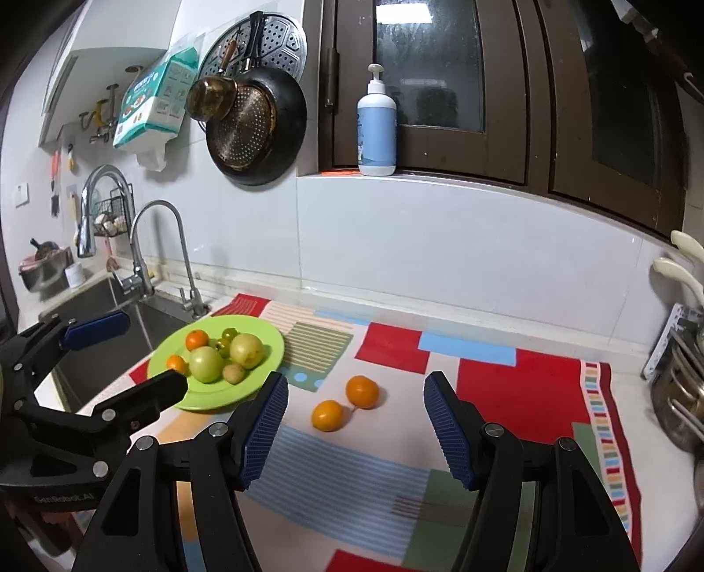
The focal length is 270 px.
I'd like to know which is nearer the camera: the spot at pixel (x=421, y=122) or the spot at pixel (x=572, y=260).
The spot at pixel (x=572, y=260), it seems.
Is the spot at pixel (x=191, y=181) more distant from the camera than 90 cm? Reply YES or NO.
NO.
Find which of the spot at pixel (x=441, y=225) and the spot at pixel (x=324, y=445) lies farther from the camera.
I think the spot at pixel (x=441, y=225).
